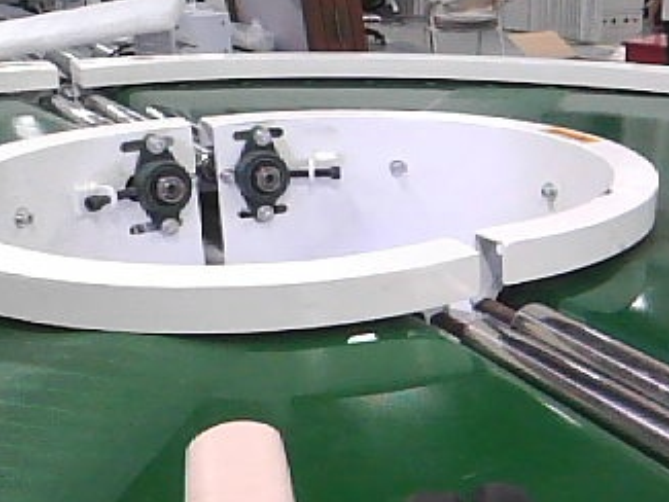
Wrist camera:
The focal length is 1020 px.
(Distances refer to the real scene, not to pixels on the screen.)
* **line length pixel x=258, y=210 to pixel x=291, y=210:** 38 millimetres
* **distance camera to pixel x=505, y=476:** 479 millimetres
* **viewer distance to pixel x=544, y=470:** 483 millimetres
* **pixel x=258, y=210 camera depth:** 1190 millimetres
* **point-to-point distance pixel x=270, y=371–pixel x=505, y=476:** 176 millimetres
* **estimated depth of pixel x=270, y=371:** 604 millimetres
